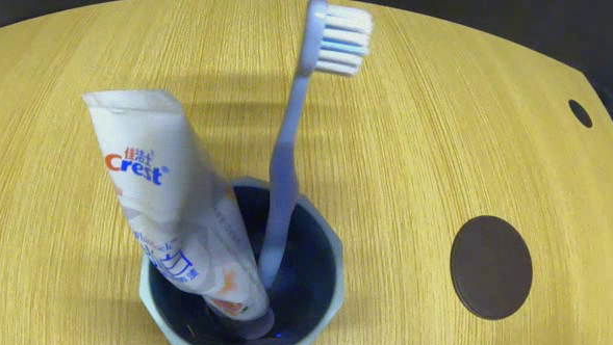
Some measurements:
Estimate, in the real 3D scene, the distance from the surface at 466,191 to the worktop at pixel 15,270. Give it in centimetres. 38.0 centimetres
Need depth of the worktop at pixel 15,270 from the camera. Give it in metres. Its depth is about 0.167 metres.
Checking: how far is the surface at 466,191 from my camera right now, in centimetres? Roughly 27.3 centimetres.
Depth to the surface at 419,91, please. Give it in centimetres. I'd estimate 31.5 centimetres.
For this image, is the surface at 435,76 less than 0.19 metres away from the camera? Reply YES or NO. NO
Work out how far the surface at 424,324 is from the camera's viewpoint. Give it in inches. It's 8.3 inches away.
